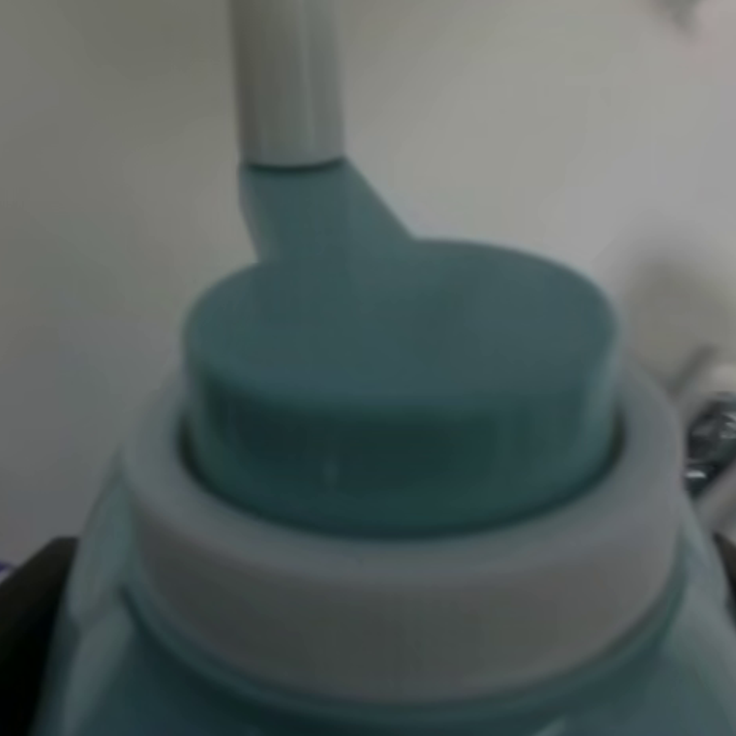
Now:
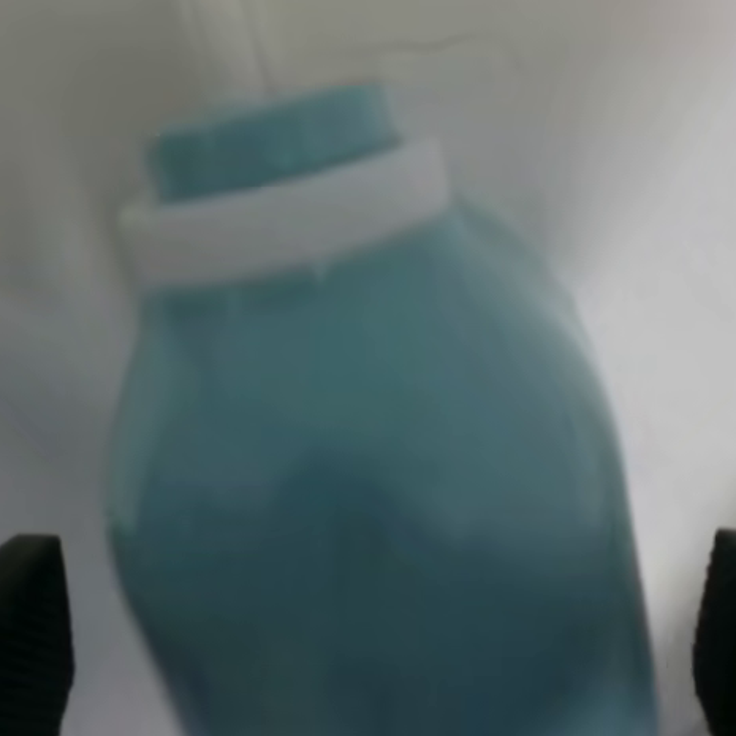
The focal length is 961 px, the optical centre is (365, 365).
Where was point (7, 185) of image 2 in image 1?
[59, 271]
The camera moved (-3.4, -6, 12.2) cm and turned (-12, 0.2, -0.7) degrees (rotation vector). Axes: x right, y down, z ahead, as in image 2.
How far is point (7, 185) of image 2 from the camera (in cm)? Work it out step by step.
Same point in image 1: (59, 271)
Lens distortion: small
With the camera's turn undone = (59, 271) rotated by (12, -0.2, 0.7) degrees = (44, 56)
Disparity in y = 56 - 185 = -129 px
Pixels from centre = 56 - 365 = -309 px
Depth = (focal length · move down - pixels from centre · move ahead) / disparity = (961 · (-6) - (-309) · 12.2) / (-129) = (-5766 - (-3769.8)) / (-129) = -1996.2 / (-129) = 15.5 cm
